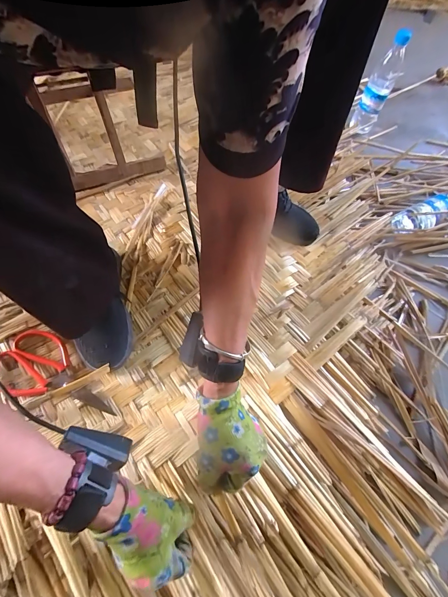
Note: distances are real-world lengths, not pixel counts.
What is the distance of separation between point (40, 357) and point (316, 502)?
1.461 feet

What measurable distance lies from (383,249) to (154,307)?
500mm

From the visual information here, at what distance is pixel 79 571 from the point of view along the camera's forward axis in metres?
0.32

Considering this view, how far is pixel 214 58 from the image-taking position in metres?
0.18

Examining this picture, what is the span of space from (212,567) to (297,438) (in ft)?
0.58

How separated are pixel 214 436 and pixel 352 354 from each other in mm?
287

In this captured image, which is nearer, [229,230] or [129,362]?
[229,230]

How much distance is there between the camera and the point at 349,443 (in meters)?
0.43

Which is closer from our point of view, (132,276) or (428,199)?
(132,276)

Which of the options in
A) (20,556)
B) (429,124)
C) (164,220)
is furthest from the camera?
(429,124)

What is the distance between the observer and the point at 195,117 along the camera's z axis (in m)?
0.78

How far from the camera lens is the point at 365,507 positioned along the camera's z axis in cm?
38.7

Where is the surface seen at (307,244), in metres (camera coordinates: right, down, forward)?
(0.175, -0.113, 0.601)

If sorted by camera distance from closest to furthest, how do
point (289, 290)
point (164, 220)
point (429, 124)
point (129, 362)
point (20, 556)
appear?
point (20, 556)
point (129, 362)
point (289, 290)
point (164, 220)
point (429, 124)

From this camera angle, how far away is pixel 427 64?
50.66 inches

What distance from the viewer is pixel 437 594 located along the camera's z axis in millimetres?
361

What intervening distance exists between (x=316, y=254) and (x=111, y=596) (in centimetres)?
58.3

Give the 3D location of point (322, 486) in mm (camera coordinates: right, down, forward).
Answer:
(128, 245, 374)

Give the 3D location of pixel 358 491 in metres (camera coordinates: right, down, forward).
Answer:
(0.182, 0.262, 0.390)

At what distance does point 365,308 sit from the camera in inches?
20.49

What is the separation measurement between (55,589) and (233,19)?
0.55m

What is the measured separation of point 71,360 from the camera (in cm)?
45.9

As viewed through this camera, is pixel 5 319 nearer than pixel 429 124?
Yes
